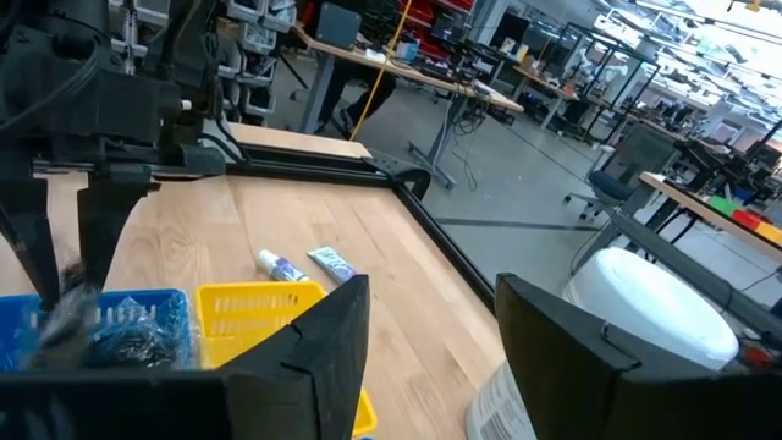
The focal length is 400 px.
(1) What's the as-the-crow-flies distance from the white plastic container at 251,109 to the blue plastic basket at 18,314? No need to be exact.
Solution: 2095 millimeters
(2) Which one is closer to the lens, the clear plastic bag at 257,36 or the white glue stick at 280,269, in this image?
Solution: the white glue stick
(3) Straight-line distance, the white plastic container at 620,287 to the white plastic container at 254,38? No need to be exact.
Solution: 2125 millimeters
